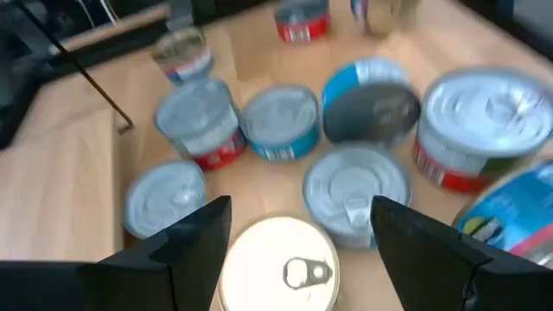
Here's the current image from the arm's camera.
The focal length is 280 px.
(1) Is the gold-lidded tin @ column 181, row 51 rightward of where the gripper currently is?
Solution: nope
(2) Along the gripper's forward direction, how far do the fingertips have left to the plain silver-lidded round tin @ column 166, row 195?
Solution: 14.6 cm in the pointing direction.
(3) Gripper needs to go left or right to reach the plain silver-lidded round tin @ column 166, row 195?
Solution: Left, judging by the image.
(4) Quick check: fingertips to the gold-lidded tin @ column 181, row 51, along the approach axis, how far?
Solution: 34.9 cm in the pointing direction.
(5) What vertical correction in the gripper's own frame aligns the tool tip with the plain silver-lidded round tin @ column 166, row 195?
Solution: It's 7.2 cm down.
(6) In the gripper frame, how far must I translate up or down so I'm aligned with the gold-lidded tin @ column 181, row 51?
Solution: Shift 6.3 cm up to line up.
